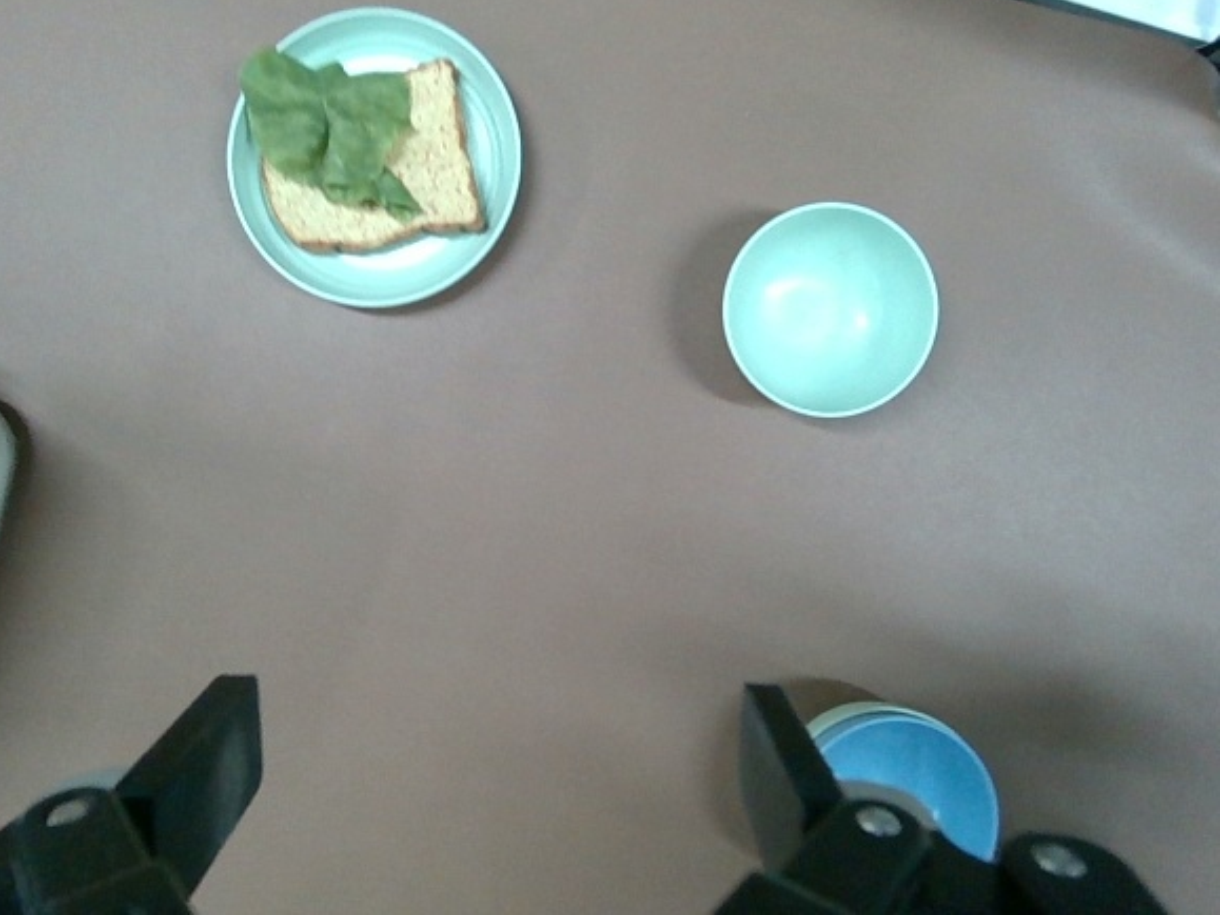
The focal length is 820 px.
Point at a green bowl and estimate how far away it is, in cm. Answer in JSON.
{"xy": [829, 294], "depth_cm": 55.6}
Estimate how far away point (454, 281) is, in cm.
54.4
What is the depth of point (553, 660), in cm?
57.4
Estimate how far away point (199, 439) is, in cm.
57.9
